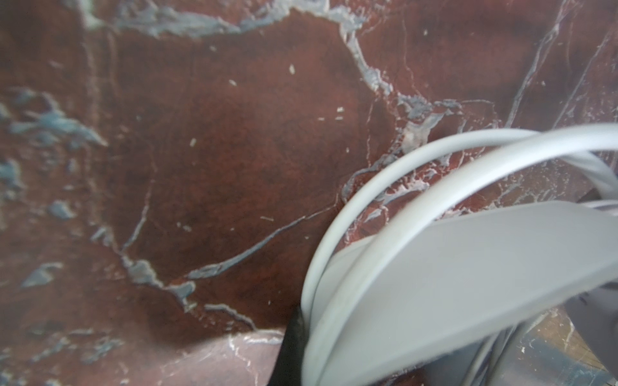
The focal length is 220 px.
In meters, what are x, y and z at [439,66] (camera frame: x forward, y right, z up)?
(0.092, 0.056, 0.050)

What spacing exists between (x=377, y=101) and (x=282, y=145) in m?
0.04

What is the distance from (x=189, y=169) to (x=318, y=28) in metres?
0.06

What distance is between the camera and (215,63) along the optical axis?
6.5 centimetres

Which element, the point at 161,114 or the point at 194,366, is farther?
the point at 194,366

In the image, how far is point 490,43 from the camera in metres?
0.10

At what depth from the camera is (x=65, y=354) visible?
0.229 ft

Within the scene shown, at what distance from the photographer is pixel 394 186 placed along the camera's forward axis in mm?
99

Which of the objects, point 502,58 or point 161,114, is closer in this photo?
point 161,114

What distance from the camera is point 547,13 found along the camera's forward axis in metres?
0.10

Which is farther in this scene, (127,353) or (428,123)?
(428,123)

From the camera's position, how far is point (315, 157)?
0.271 ft

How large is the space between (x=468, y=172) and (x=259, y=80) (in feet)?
0.21

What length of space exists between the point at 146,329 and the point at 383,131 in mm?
113

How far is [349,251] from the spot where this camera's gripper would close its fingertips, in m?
0.03

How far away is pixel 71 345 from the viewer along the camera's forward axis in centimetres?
7.0

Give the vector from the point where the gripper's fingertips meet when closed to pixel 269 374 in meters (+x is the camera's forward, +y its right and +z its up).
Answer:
(0.006, -0.017, -0.028)

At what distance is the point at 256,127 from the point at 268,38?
2.6 centimetres

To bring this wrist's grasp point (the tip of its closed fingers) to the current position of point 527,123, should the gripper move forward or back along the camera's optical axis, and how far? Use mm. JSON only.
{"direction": "forward", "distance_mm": 26}

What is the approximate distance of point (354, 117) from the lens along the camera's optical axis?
84 millimetres

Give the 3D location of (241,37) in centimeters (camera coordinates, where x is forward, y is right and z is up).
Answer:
(6.5, -2.0, 4.4)

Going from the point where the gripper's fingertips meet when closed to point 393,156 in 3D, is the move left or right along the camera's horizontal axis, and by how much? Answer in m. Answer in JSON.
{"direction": "right", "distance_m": 0.038}

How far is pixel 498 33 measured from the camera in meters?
0.10

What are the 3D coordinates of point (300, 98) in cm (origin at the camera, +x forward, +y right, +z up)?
(7.5, -0.3, 3.1)
